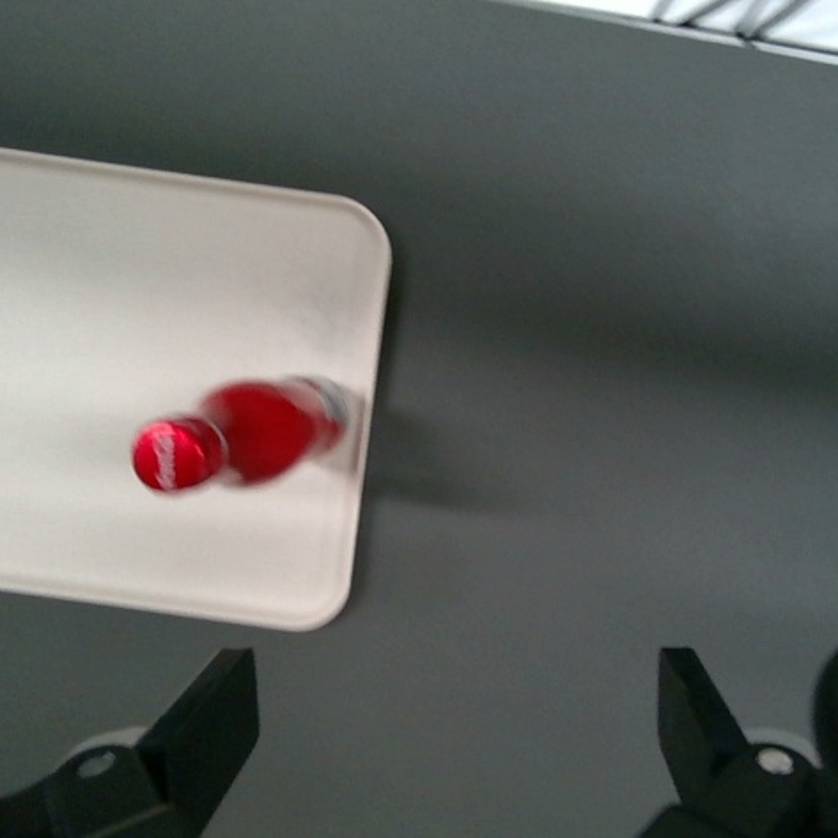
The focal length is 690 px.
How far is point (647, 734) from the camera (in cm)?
45.4
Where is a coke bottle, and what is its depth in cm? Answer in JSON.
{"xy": [247, 431], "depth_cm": 28.9}
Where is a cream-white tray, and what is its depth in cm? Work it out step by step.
Position in the image: (77, 286)
Opposite edges: (100, 603), (160, 175)
Size in the image = sqrt((160 - 100)**2 + (603 - 175)**2) = 432 px
True size ~ 27.6 cm
Distance = focal length * true size / size in the image = 690 * 27.6 / 432 = 44.1 cm
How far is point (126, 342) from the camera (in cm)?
42.8
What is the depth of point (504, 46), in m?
0.415
